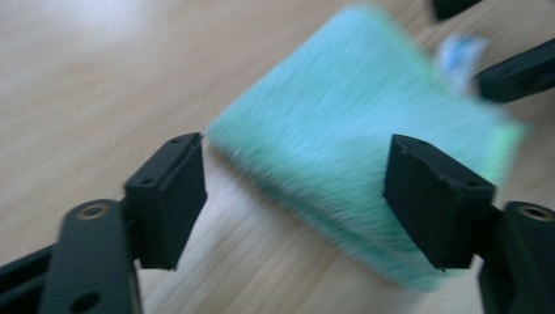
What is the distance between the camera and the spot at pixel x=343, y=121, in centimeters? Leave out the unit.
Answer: 14.8
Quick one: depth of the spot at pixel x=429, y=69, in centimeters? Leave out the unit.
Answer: 16.8
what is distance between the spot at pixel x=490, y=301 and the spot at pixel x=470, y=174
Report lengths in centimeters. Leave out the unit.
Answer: 3.1
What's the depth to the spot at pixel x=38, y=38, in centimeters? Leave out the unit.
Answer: 17.9
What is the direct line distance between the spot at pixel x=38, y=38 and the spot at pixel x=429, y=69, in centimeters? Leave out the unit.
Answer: 24.4
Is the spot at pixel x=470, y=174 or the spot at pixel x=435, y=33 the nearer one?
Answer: spot at pixel x=470, y=174
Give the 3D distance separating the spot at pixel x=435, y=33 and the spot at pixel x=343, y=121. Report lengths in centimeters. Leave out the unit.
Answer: 13.9
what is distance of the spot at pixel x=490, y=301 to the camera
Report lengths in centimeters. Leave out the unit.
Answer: 6.5
